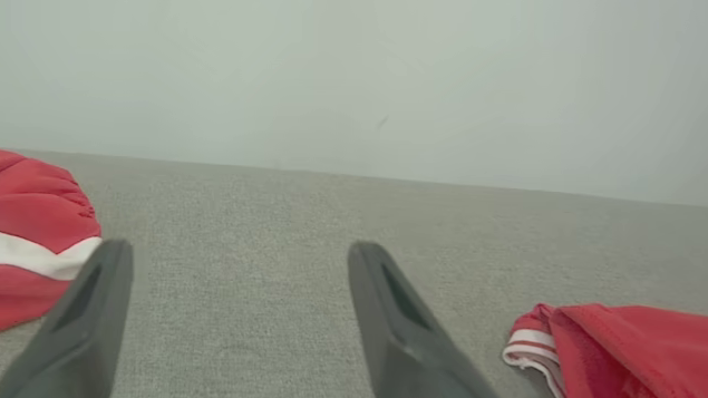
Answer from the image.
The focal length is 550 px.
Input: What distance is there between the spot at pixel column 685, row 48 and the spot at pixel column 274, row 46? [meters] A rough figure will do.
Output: About 0.50 m.
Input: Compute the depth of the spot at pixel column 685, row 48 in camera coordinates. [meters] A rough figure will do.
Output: About 0.76 m.
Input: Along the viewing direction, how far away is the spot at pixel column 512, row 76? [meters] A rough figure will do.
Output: About 0.71 m.
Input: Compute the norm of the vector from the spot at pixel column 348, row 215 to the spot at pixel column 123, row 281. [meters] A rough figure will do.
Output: About 0.32 m.
